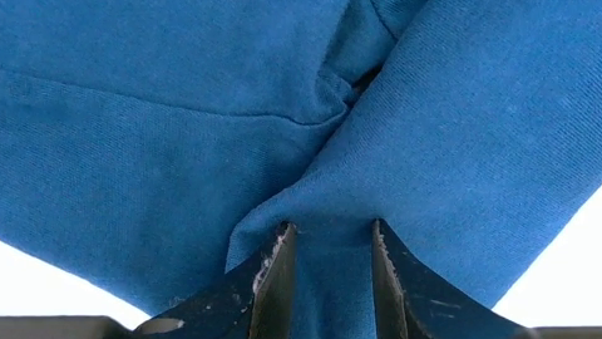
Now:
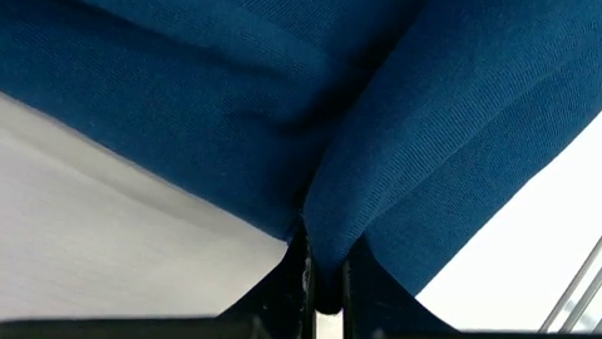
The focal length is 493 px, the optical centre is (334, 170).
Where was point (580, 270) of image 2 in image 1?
out of view
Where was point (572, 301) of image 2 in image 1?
out of view
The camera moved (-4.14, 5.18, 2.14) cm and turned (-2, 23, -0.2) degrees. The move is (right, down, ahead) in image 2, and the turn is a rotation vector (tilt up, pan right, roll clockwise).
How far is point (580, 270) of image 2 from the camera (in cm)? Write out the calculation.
In image 1: out of view, so can't triangulate
Depth: about 24.8 cm
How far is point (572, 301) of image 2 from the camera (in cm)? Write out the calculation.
In image 1: out of view, so can't triangulate
Depth: about 25.3 cm
